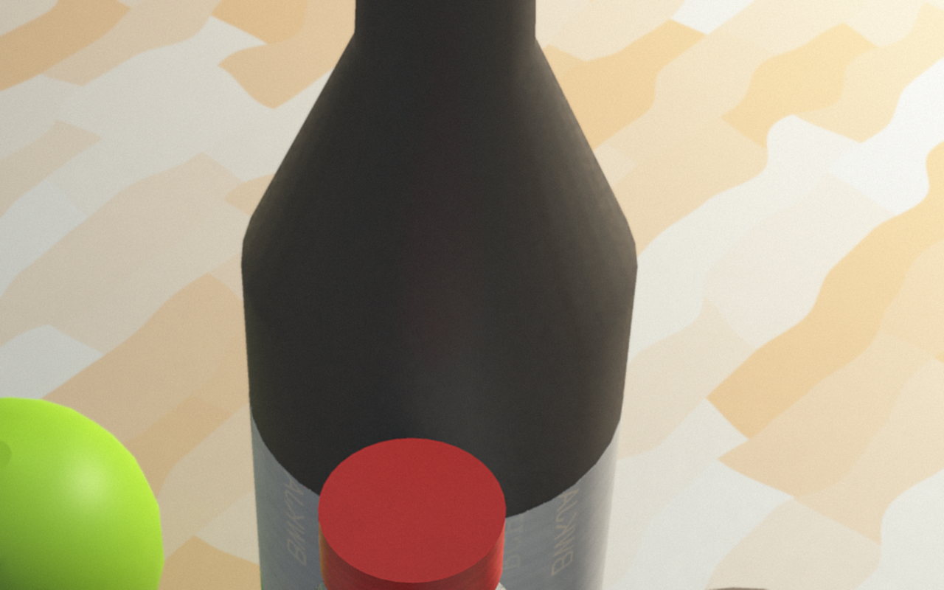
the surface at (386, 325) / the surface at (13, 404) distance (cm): 19
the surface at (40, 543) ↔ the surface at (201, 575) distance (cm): 8
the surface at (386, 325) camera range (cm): 39
